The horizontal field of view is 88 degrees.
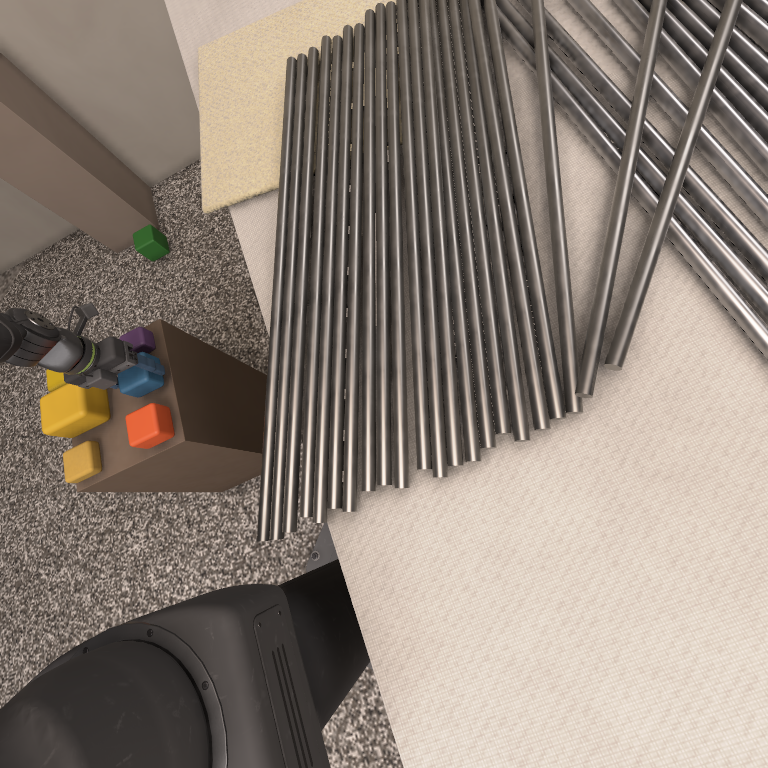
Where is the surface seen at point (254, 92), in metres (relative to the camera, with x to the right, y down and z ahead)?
(-0.205, -0.462, 0.624)

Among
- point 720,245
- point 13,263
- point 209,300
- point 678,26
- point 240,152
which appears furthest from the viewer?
point 13,263

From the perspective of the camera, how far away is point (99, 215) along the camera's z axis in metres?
1.51

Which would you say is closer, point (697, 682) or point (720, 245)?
point (697, 682)

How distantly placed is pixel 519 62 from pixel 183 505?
4.609 feet

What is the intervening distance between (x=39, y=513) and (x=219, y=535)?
2.499ft

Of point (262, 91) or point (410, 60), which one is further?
point (262, 91)

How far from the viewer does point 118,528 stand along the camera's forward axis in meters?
1.33

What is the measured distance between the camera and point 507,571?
0.37 m

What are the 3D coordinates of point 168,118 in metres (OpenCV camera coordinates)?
(-0.835, -1.029, 1.526)

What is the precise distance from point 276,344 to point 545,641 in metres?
0.42

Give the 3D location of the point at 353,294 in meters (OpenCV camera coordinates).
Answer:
(-0.036, -0.107, 0.470)

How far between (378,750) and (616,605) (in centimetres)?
97.9

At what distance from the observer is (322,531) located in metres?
1.11

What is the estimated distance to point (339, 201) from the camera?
50.8 centimetres

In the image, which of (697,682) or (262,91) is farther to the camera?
(262,91)

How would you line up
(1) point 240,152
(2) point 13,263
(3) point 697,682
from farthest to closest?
(2) point 13,263
(1) point 240,152
(3) point 697,682

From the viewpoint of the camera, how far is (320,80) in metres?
0.57

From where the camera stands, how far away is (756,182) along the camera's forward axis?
39.6 centimetres

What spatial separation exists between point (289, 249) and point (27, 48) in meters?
1.49

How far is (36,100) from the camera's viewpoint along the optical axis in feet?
4.15

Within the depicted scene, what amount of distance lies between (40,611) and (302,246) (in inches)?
64.11

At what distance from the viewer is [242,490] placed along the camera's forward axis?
1252 millimetres
